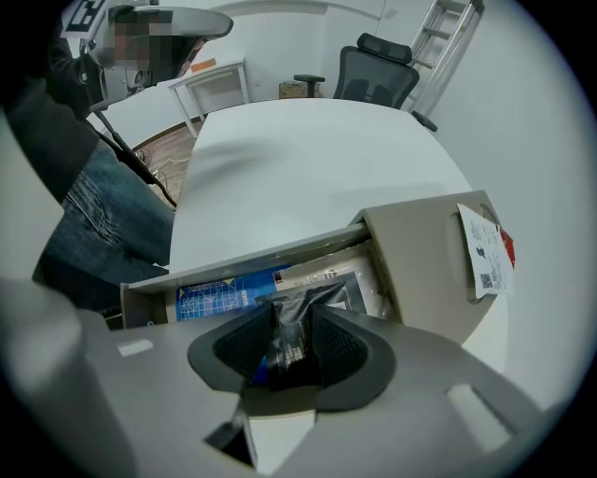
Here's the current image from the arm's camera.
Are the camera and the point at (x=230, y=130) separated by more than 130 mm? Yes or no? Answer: yes
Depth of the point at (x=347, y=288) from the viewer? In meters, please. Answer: around 0.101 m
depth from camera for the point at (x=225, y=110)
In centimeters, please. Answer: around 25.1 cm
